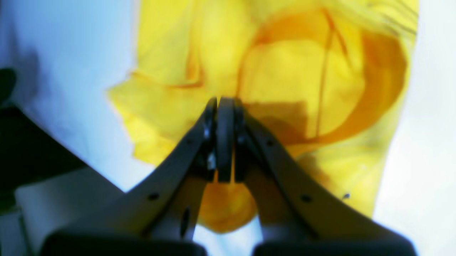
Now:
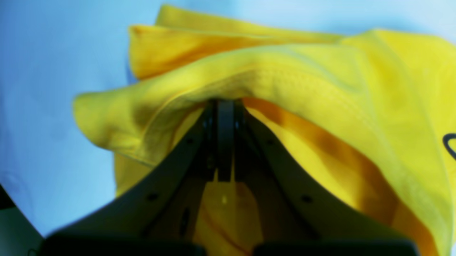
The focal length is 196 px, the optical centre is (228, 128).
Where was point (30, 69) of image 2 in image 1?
[61, 35]
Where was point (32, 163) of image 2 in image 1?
[77, 109]
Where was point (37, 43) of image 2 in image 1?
[62, 11]
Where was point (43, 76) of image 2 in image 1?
[71, 38]
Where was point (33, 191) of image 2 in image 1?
[82, 130]
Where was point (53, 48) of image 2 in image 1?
[73, 12]
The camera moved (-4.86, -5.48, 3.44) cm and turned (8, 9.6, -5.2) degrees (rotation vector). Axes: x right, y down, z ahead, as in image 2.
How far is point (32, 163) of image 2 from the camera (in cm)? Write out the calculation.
Same point in image 1: (77, 109)
Lens distortion: small
With the camera's turn undone = (77, 109) rotated by (-8, -9.6, 5.2) degrees = (20, 118)
Parallax in y = 118 - 163 = -45 px
Pixels from centre = 118 - 128 = -10 px
Depth = (focal length * move down - pixels from centre * move ahead) / parallax = (196 * (-5.48) - (-10) * 3.44) / (-45) = (-1074.08 - (-34.4)) / (-45) = -1039.68 / (-45) = 23.1 cm
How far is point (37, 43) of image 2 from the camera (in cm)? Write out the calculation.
Same point in image 1: (62, 11)
Lens distortion: small
With the camera's turn undone = (62, 11) rotated by (-8, -9.6, 5.2) degrees = (26, 13)
Parallax in y = 13 - 43 = -30 px
Pixels from centre = 13 - 128 = -115 px
Depth = (focal length * move down - pixels from centre * move ahead) / parallax = (196 * (-5.48) - (-115) * 3.44) / (-30) = (-1074.08 - (-395.6)) / (-30) = -678.48 / (-30) = 22.6 cm
